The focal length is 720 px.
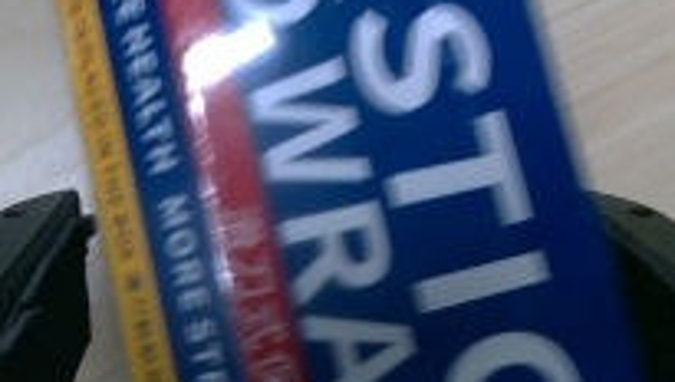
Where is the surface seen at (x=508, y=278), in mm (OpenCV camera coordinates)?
(14, 7, 61)

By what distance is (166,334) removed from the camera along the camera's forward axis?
0.202 ft

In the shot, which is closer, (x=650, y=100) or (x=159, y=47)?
(x=159, y=47)

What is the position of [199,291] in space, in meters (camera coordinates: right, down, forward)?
(-0.012, 0.009, 0.060)

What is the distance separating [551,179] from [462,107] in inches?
0.42

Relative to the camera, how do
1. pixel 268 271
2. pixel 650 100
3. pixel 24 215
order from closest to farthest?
pixel 268 271
pixel 24 215
pixel 650 100

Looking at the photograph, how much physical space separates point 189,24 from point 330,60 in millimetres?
16

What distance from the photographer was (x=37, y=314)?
72 millimetres

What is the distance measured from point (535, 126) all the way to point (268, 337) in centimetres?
3.1

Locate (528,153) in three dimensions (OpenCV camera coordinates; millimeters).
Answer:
(16, -3, 65)

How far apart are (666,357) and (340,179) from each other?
0.042 m

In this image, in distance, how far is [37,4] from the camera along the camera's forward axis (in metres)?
0.120

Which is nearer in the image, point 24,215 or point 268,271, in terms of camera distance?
point 268,271

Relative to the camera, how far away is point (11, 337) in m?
0.067

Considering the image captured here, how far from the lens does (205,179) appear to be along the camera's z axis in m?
0.064

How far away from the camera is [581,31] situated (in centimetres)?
14.2

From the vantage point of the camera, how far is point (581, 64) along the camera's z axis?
141 mm

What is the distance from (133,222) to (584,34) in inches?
4.21

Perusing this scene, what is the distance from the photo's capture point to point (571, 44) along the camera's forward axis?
0.464 ft

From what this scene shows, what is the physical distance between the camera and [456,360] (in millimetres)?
59

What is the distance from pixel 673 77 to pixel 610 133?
0.058 feet

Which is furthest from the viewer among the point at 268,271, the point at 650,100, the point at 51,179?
the point at 650,100

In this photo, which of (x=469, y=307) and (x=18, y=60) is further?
(x=18, y=60)
